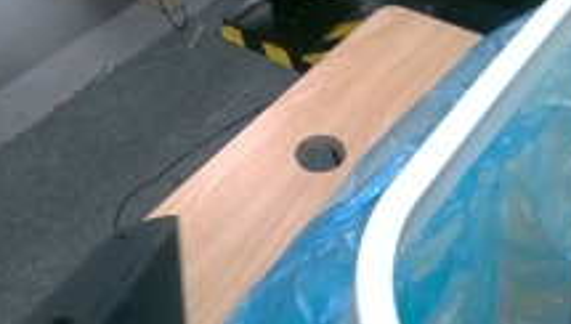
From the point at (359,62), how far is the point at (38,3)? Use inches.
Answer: 60.0
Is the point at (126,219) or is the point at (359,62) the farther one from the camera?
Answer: point at (126,219)
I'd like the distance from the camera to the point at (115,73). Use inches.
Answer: 63.5
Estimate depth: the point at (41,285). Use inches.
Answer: 46.9
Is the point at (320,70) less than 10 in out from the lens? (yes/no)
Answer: no
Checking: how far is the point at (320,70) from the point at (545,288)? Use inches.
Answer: 19.4
